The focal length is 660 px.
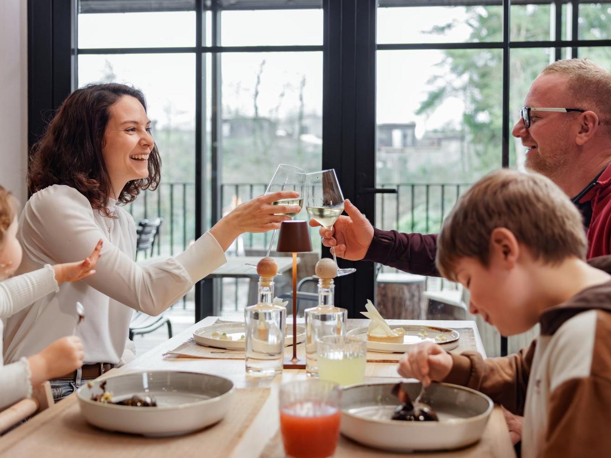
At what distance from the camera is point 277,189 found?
1607mm

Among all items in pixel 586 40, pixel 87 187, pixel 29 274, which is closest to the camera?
pixel 29 274

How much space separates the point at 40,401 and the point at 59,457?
267 millimetres

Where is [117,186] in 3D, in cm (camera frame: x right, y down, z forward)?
(-61, -14, 214)

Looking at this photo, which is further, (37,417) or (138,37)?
(138,37)

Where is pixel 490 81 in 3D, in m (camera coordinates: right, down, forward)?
(0.78, -0.62, 2.81)

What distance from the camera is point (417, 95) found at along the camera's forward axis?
2.87 metres

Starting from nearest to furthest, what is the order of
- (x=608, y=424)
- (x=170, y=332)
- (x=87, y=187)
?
(x=608, y=424)
(x=87, y=187)
(x=170, y=332)

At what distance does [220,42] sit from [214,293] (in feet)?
3.72

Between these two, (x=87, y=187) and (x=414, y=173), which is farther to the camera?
(x=414, y=173)

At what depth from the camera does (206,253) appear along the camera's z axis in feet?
6.05

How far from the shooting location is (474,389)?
1195 millimetres

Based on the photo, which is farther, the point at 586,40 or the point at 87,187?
the point at 586,40

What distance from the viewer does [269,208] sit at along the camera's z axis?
1788mm

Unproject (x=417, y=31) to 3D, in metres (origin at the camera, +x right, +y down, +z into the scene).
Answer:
(0.48, -0.85, 2.85)

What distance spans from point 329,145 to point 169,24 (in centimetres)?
91

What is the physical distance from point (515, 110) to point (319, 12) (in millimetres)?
936

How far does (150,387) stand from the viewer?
122 centimetres

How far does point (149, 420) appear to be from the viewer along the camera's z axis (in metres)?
0.99

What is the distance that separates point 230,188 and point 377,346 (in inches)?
61.3

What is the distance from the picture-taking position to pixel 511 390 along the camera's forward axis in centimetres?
121

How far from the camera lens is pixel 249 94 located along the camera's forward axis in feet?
9.79

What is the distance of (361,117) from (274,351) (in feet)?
5.34
